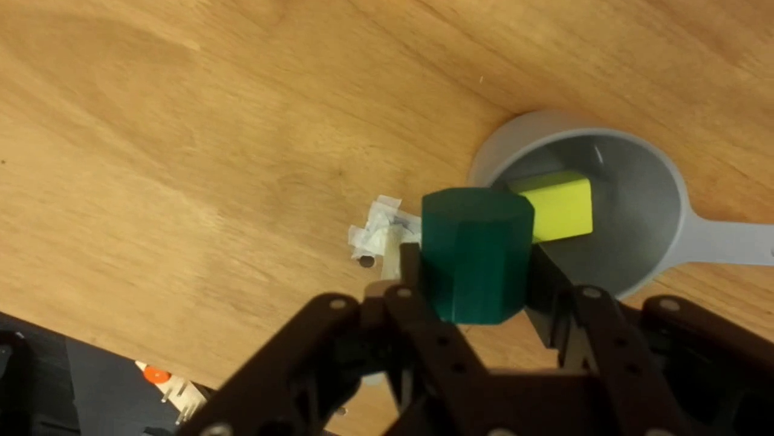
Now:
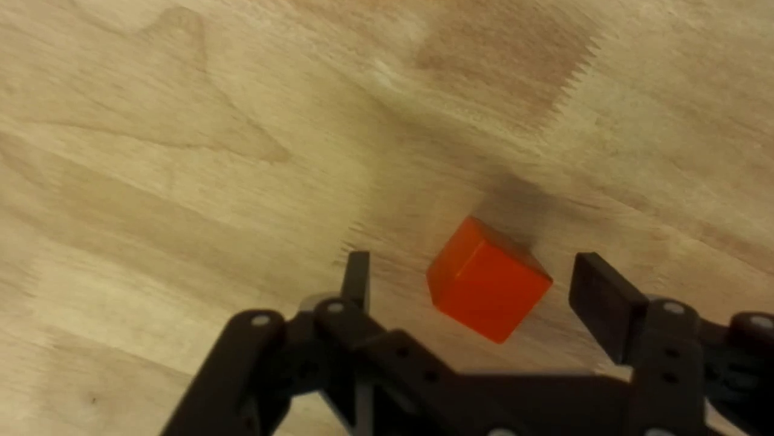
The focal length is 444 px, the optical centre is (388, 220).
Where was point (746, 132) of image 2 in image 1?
out of view
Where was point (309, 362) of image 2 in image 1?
on the gripper
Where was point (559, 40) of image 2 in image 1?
out of view
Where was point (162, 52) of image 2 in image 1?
out of view
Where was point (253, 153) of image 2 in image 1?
out of view
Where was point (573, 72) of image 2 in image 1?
out of view
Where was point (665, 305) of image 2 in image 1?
on the gripper
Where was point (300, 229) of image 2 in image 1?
out of view
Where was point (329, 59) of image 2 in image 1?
out of view
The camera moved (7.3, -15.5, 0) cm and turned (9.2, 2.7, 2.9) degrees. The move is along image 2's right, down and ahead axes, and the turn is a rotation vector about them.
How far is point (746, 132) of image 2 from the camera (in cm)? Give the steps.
Same point in image 1: out of view, so can't triangulate
Estimated depth ≈ 17.2 cm
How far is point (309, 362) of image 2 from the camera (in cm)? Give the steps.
Same point in image 1: it moves with the camera, so can't triangulate
Estimated depth ≈ 11.4 cm
